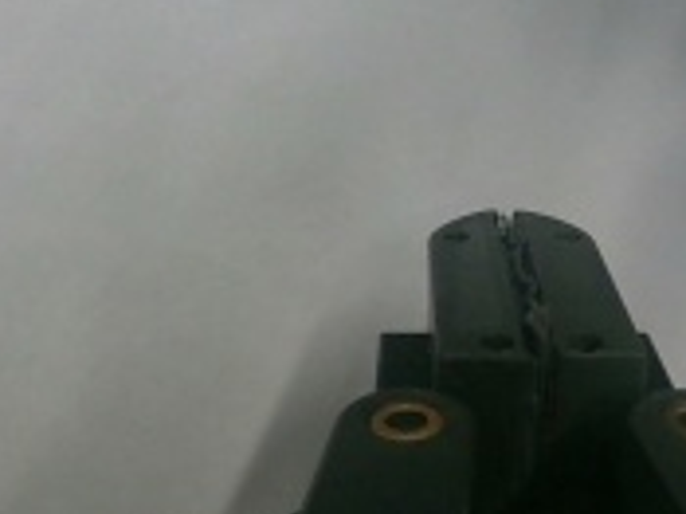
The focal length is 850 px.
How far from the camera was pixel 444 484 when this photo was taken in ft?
0.216

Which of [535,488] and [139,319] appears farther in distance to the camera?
[139,319]

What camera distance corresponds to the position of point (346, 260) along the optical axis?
0.448ft

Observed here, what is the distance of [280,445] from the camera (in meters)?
0.124

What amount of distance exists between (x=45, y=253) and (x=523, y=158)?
79 millimetres

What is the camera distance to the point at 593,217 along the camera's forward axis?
5.54 inches

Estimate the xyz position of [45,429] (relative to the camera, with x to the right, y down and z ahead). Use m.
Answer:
(-0.042, 0.024, 0.124)

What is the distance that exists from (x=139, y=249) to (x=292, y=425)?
37 mm

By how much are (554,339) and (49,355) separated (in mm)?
80

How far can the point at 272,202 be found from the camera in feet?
0.463

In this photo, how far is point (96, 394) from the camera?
0.416 ft

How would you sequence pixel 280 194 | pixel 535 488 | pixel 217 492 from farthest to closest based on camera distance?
pixel 280 194 → pixel 217 492 → pixel 535 488

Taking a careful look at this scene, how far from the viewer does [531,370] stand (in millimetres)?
78

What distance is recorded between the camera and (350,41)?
0.156 meters

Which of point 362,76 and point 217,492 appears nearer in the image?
point 217,492

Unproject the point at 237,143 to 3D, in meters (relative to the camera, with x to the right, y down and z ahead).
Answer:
(-0.017, -0.019, 0.146)

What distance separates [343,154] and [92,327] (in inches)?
1.92

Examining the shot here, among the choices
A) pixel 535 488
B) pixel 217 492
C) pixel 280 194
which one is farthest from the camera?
pixel 280 194

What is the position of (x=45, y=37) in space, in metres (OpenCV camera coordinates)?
(-0.052, -0.038, 0.154)

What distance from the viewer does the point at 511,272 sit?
0.095 metres

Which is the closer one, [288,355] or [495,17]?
[288,355]

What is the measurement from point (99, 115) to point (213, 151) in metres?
0.020

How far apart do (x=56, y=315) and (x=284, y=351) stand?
34 millimetres
